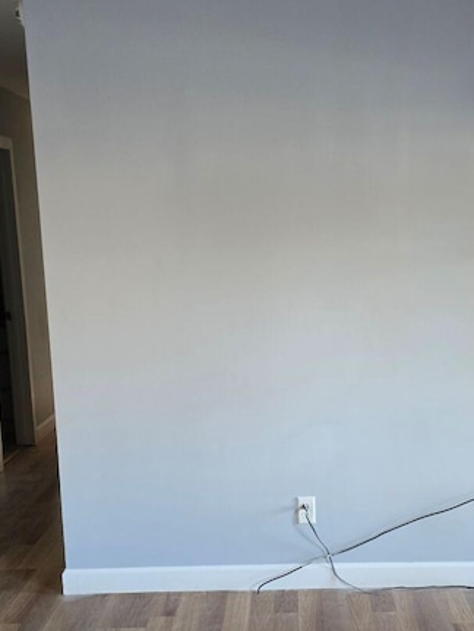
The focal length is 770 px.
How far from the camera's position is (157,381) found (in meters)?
3.26

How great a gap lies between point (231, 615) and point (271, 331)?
1.18 metres

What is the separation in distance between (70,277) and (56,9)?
1.03 m

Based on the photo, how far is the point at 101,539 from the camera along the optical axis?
3346mm

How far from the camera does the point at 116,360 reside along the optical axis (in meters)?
3.26

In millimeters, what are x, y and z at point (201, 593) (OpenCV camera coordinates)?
(-156, 1215, 3302)

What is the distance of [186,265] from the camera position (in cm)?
321

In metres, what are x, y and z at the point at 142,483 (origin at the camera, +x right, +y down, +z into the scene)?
(-0.40, 0.73, 3.30)

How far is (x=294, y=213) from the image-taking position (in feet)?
10.4

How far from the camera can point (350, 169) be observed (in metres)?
3.14

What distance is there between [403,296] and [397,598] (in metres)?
1.28

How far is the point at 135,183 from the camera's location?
3.20 meters

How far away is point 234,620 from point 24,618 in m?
0.87

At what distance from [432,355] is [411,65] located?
1162mm

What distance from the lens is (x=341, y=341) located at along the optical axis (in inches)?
126

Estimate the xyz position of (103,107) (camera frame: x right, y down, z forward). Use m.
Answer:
(-0.52, -0.82, 3.18)

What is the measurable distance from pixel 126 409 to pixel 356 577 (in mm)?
1235

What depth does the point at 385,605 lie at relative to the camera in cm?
311
